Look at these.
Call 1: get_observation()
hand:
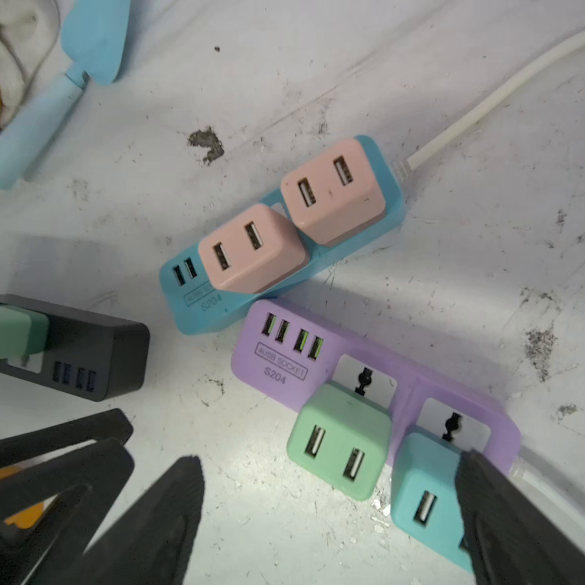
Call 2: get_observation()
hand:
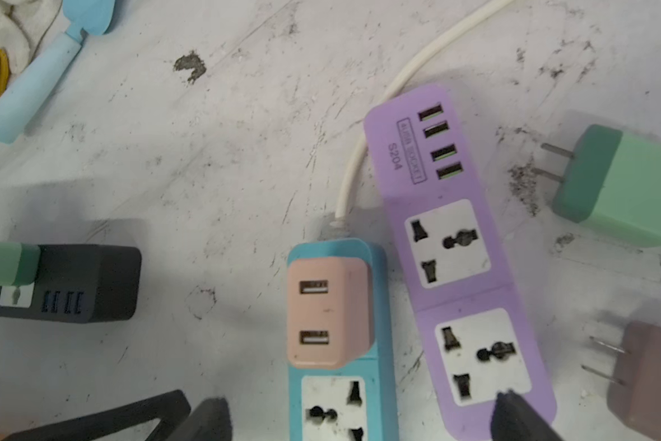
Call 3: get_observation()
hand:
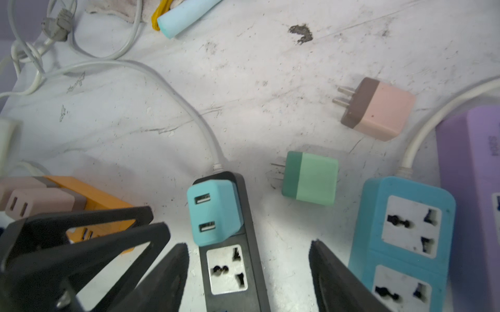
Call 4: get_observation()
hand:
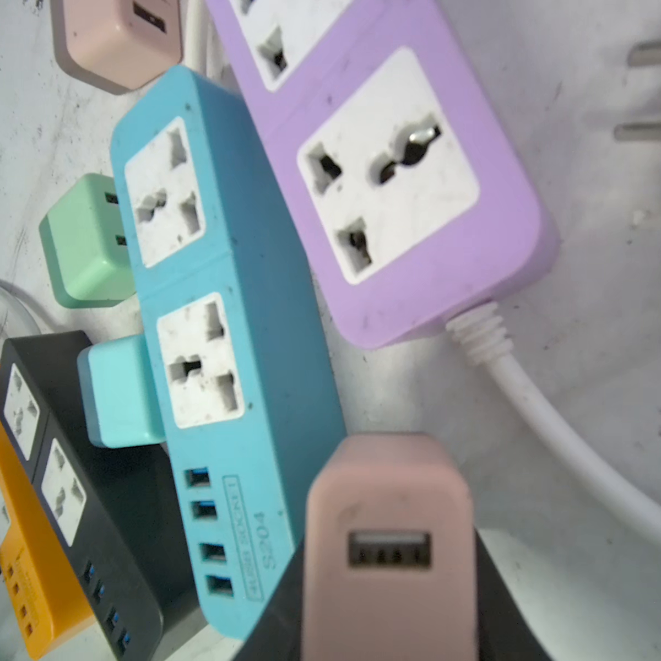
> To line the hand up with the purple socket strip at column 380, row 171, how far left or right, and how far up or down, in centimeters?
left by 0.0, then up by 7.8
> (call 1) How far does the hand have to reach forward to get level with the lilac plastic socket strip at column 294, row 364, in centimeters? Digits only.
9.0
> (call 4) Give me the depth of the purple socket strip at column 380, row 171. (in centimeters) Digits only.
8.1
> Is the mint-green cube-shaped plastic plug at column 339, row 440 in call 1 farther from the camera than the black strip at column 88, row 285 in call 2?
No.
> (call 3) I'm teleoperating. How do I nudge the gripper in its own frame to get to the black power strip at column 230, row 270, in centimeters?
left by 1.3, then down by 7.0, then forward by 3.3
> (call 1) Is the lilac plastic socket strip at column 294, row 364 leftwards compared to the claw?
Yes.
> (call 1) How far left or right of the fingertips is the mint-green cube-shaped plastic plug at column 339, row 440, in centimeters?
right by 0.7
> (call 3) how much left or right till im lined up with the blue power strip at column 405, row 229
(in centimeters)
right by 11.9
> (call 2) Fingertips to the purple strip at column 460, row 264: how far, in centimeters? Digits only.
10.1
